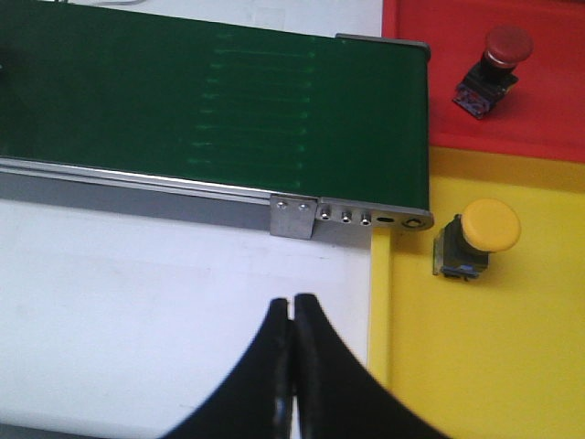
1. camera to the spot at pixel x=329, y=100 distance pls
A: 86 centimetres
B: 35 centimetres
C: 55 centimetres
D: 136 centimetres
B
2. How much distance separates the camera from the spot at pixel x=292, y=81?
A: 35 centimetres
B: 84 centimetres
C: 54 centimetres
A
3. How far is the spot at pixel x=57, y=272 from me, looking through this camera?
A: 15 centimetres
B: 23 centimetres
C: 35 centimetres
C
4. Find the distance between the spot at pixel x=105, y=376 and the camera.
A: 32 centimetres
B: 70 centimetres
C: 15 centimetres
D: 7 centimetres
A
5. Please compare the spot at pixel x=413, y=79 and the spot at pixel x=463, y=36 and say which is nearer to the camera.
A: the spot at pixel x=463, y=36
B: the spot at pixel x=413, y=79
B
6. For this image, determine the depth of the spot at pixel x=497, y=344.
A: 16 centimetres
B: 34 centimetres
B
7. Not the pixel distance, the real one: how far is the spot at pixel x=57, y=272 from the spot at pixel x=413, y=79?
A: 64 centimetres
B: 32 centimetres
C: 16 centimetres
B
